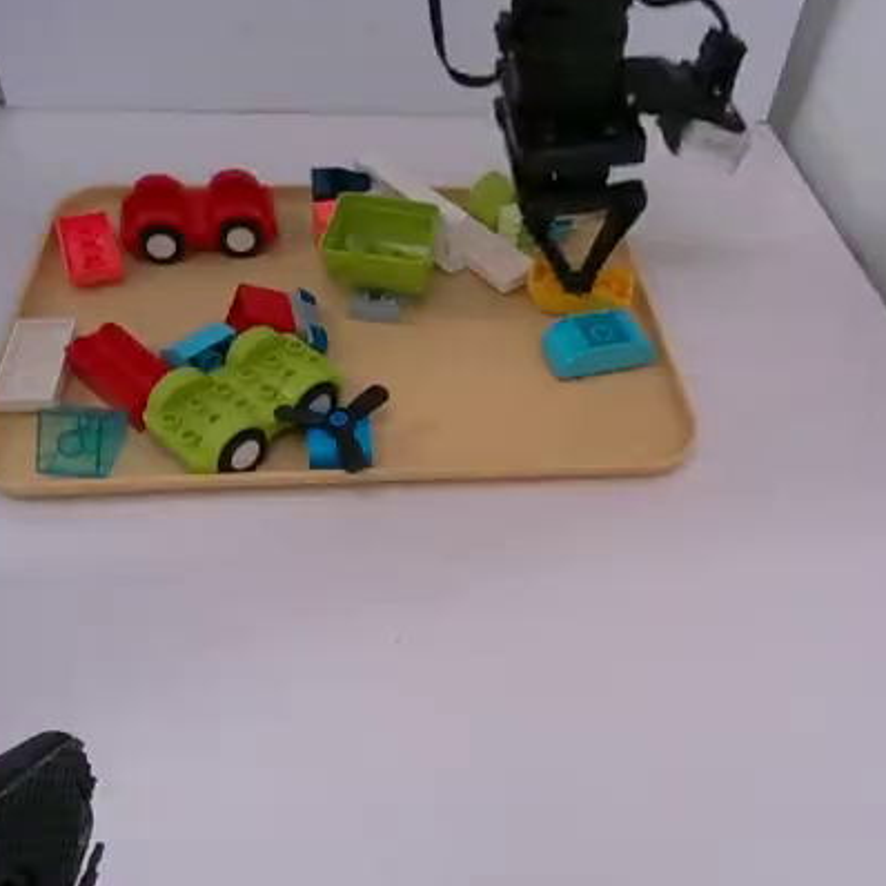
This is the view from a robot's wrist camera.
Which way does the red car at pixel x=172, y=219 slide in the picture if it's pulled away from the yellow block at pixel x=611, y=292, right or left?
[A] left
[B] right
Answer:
A
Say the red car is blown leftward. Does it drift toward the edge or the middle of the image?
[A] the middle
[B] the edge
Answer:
B
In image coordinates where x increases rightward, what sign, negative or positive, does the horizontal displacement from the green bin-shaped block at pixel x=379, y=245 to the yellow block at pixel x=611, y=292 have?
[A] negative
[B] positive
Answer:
B
